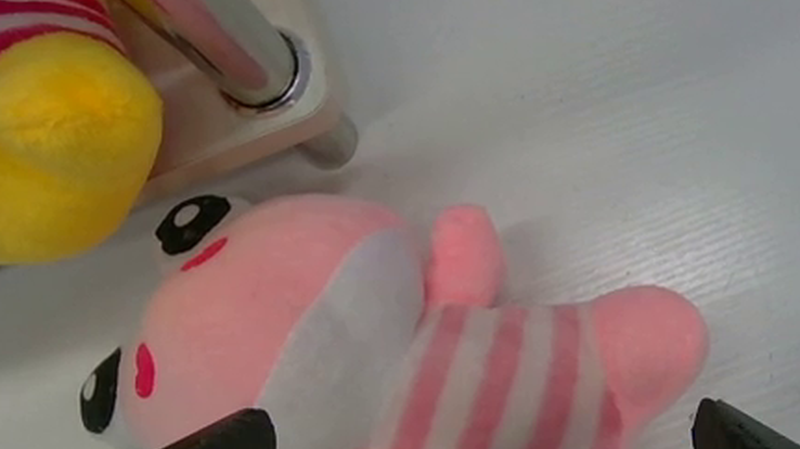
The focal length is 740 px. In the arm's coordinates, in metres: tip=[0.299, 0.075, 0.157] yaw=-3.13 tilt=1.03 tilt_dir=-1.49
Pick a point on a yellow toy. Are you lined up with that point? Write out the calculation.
Yellow toy: pixel (34, 119)
Going straight down, the gripper lands at: (516, 429)
Gap right in the image ≈ -0.096 m
Gap up in the image ≈ 0.067 m
Image right, in the arm's axes = (cos(yaw), sin(yaw)) = (cos(-3.13), sin(-3.13)) = (-1.000, -0.012)
Image up, in the arm's axes = (-sin(yaw), cos(yaw)) = (0.012, -1.000)
Move = gap right · image right + gap up · image up = -0.096 · (-1.000, -0.012) + 0.067 · (0.012, -1.000) = (0.097, -0.066) m
Goal = tip + move = (0.299, 0.075) + (0.097, -0.066) = (0.396, 0.009) m
Distance to move = √(0.097² + (-0.066)²) = 0.117 m
Lined up (within 0.02 m)? 0.117 ≥ 0.02, so no
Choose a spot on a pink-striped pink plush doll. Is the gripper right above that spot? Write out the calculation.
Pink-striped pink plush doll: pixel (425, 403)
Going straight down, the gripper lands at: (516, 429)
Gap right in the image ≈ -0.026 m
Gap up in the image ≈ 0.008 m
Image right, in the arm's axes = (cos(yaw), sin(yaw)) = (cos(-3.13), sin(-3.13)) = (-1.000, -0.012)
Image up, in the arm's axes = (-sin(yaw), cos(yaw)) = (0.012, -1.000)
Move = gap right · image right + gap up · image up = -0.026 · (-1.000, -0.012) + 0.008 · (0.012, -1.000) = (0.026, -0.008) m
Goal = tip + move = (0.299, 0.075) + (0.026, -0.008) = (0.325, 0.067) m
Distance to move = √(0.026² + (-0.008)²) = 0.027 m
Lined up (within 0.02 m)? 0.027 ≥ 0.02, so no
